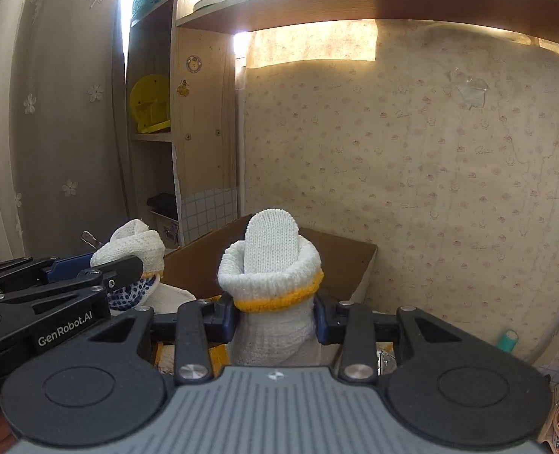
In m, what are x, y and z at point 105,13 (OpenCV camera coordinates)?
(-0.322, -0.394, 0.331)

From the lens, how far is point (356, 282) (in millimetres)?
428

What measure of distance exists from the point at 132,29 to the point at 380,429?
688 millimetres

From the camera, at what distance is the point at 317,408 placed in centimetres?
4.7

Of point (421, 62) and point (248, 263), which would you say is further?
point (421, 62)

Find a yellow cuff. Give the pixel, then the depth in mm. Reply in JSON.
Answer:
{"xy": [279, 302], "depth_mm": 102}

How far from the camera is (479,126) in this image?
0.250 meters

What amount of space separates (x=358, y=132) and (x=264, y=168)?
0.184 meters

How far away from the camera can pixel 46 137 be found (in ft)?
1.162

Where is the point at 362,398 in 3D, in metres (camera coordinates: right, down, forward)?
(0.017, 0.036, 0.049)

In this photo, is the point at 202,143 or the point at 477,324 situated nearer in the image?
the point at 477,324

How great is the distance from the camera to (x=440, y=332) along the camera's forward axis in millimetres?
71

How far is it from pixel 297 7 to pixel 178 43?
199 mm

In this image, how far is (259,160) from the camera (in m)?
0.483

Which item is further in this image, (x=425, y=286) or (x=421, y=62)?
(x=425, y=286)

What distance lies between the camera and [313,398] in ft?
0.164

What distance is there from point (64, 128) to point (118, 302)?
409 mm

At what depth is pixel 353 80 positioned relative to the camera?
0.337 meters
